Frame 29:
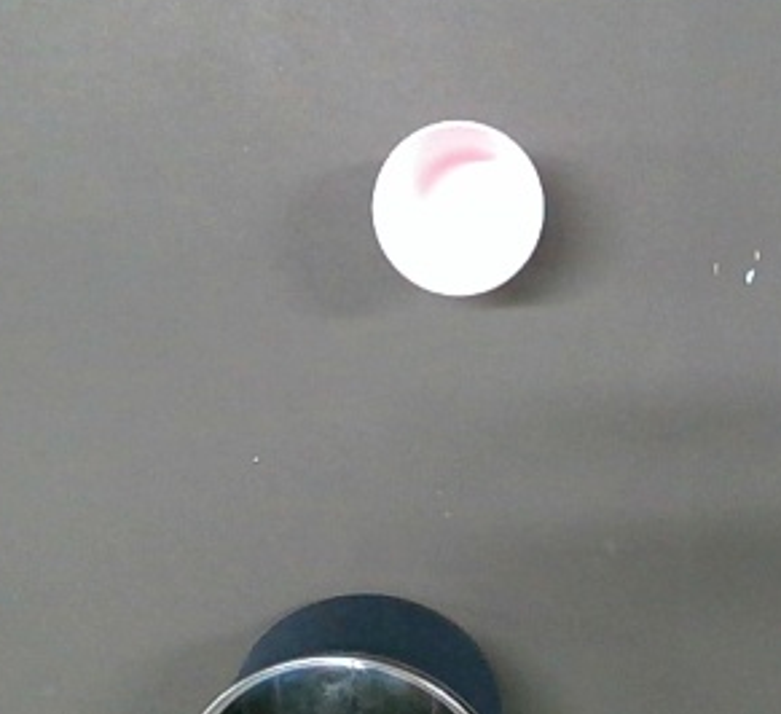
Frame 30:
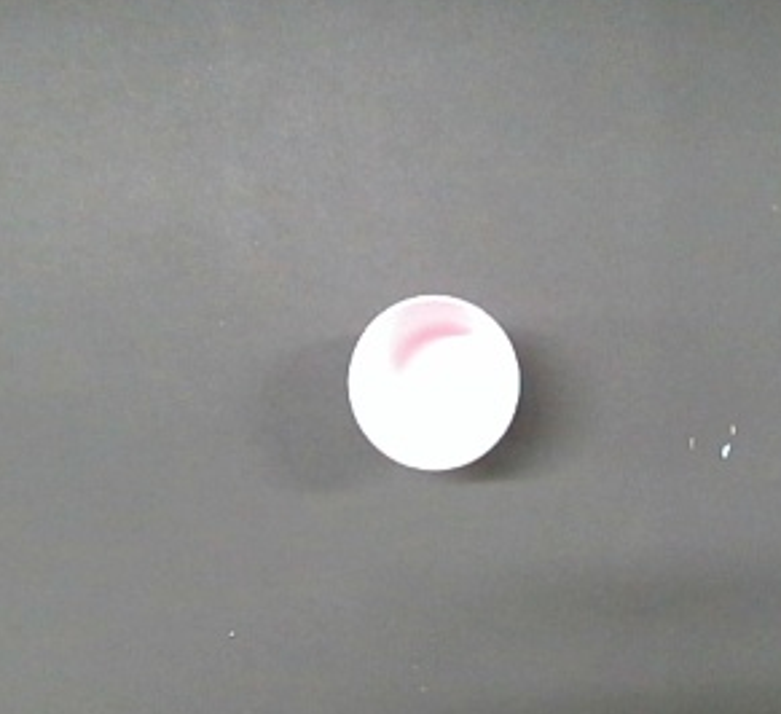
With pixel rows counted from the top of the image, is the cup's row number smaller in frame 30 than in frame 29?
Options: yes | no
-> no
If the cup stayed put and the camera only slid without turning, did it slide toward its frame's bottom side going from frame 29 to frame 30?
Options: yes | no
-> no
